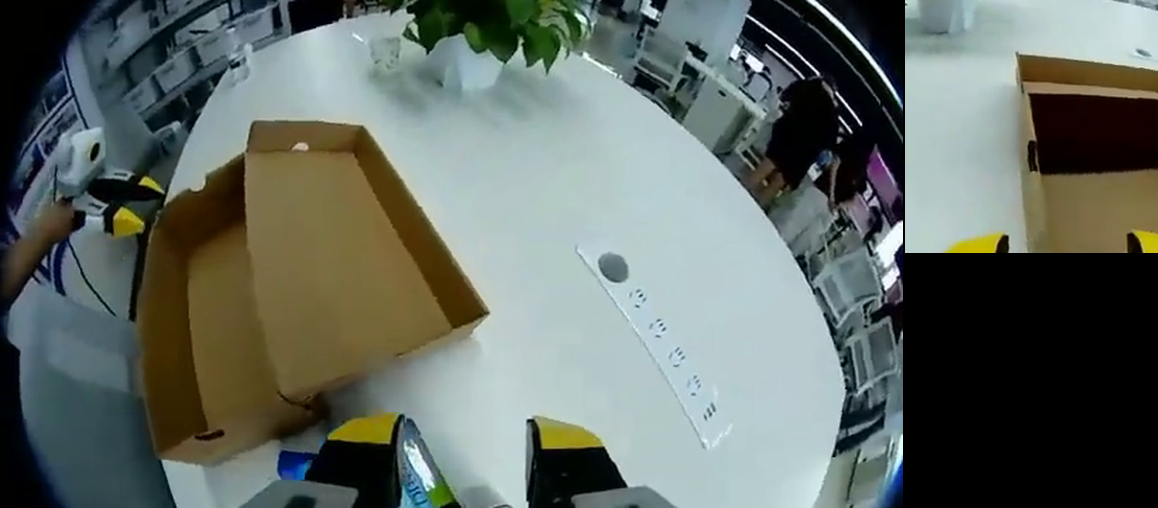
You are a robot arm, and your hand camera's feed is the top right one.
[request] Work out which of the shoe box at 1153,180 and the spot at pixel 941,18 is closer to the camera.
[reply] The shoe box at 1153,180 is nearer.
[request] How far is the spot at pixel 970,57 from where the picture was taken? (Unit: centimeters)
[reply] The camera is 46.1 centimeters from the spot at pixel 970,57.
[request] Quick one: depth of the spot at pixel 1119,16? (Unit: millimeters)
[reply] 811 millimeters, roughly.
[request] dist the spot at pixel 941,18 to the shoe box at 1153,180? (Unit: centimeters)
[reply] Looks like 52.0 centimeters.
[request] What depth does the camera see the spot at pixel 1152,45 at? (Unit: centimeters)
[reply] 62.7 centimeters, roughly.
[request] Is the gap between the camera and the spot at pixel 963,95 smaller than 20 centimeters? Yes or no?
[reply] no
